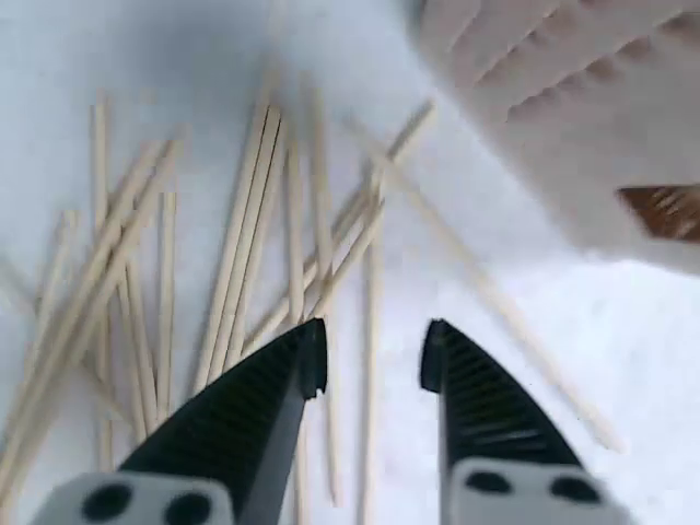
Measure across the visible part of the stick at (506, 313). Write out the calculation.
True size ≈ 19.7 cm
Edges: (355, 124), (616, 450)
Apparent size = √((616 - 355)² + (450 - 124)²) = 418 px
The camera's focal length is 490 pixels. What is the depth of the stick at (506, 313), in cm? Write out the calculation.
Depth = focal length · true size / apparent size = 490 · 19.7 / 418 = 23.1 cm
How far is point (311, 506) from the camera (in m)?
0.24
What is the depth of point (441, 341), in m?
0.12
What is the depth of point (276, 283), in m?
0.22
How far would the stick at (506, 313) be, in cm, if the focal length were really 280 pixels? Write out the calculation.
Depth = focal length · true size / apparent size = 280 · 19.7 / 418 = 13.2 cm
